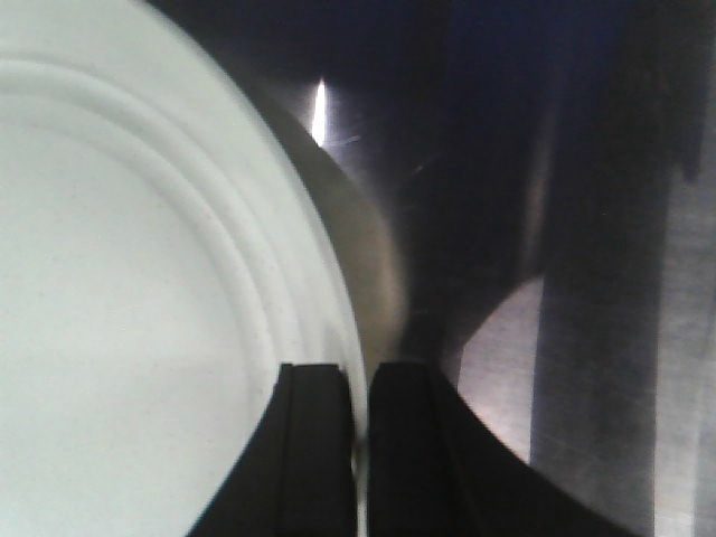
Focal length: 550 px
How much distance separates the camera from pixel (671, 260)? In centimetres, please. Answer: Roughly 12.9 cm.
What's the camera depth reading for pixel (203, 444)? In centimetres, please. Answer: Roughly 15.6 cm.
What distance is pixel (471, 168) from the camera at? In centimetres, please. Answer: Roughly 13.8 cm.
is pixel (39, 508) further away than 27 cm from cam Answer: No.
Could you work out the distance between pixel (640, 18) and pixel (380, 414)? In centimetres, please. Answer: Roughly 10.5 cm.
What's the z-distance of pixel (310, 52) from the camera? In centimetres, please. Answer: Roughly 14.4 cm.
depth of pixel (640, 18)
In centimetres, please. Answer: Roughly 12.6 cm.
